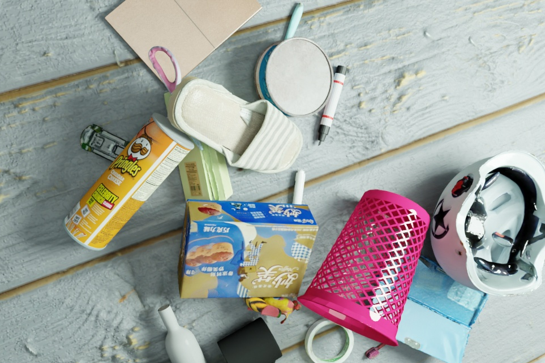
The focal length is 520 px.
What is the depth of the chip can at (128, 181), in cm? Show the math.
Edge pixels: (174, 128), (76, 241)
True size across the view ≈ 22.5 cm
Size in pixels = √((174 − 76)² + (241 − 128)²) = 150 px
Depth = focal length × true size ÷ size in pixels = 520 × 22.5 ÷ 150 = 78.0 cm
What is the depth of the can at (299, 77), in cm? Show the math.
Edge pixels: (295, 37), (295, 116)
True size across the view ≈ 13.4 cm
Size in pixels = 116 − 37 = 79 px
Depth = focal length × true size ÷ size in pixels = 520 × 13.4 ÷ 79 = 88.2 cm
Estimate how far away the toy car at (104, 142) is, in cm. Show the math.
Edge pixels: (81, 131), (120, 152)
True size across the view ≈ 6.8 cm
Size in pixels = √((120 − 81)² + (152 − 131)²) = 44 px
Depth = focal length × true size ÷ size in pixels = 520 × 6.8 ÷ 44 = 80.4 cm
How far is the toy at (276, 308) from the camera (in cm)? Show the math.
Edge pixels: (247, 306), (300, 306)
True size across the view ≈ 9.3 cm
Size in pixels = 300 − 247 = 53 px
Depth = focal length × true size ÷ size in pixels = 520 × 9.3 ÷ 53 = 91.2 cm
